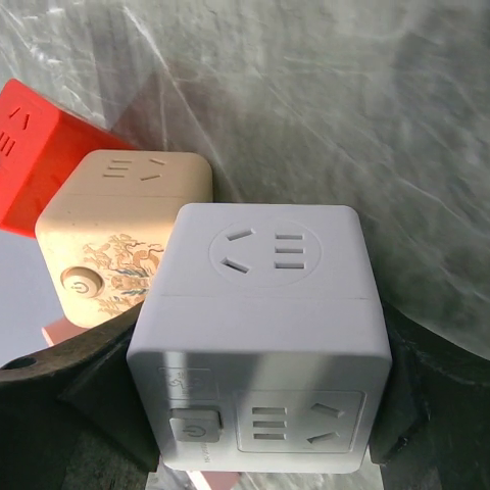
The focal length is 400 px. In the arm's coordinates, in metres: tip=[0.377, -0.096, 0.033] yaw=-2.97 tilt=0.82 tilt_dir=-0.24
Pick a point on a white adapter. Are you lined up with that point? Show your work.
White adapter: pixel (259, 359)
Going straight down, the gripper lands at: (310, 265)
Offset right in the picture ≈ 0.038 m, after correcting for the viewing angle (in raw pixels, the point is left of the landing spot)
Offset up in the picture ≈ 0.027 m, after correcting for the viewing angle (in raw pixels, the point is below the landing spot)
Picture right, in the arm's axes = (cos(yaw), sin(yaw)) = (cos(-2.97), sin(-2.97)) = (-0.985, -0.171)
Picture up, in the arm's axes = (-sin(yaw), cos(yaw)) = (0.171, -0.985)
Move = offset right × picture right + offset up × picture up = 0.038 × (-0.985, -0.171) + 0.027 × (0.171, -0.985) = (-0.033, -0.033) m
Target = tip + move = (0.377, -0.096) + (-0.033, -0.033) = (0.344, -0.129) m
Distance to move = √((-0.033)² + (-0.033)²) = 0.047 m
Lined up (within 0.02 m)? 0.047 ≥ 0.02, so no
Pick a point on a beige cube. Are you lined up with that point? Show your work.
Beige cube: pixel (103, 229)
Going straight down, the gripper lands at: (310, 265)
Offset right in the picture ≈ -0.044 m
Offset up in the picture ≈ 0.025 m
Picture right, in the arm's axes = (cos(yaw), sin(yaw)) = (cos(-2.97), sin(-2.97)) = (-0.985, -0.171)
Picture up, in the arm's axes = (-sin(yaw), cos(yaw)) = (0.171, -0.985)
Move = offset right × picture right + offset up × picture up = -0.044 × (-0.985, -0.171) + 0.025 × (0.171, -0.985) = (0.048, -0.017) m
Target = tip + move = (0.377, -0.096) + (0.048, -0.017) = (0.425, -0.113) m
Distance to move = √(0.048² + (-0.017)²) = 0.051 m
Lined up (within 0.02 m)? 0.051 ≥ 0.02, so no
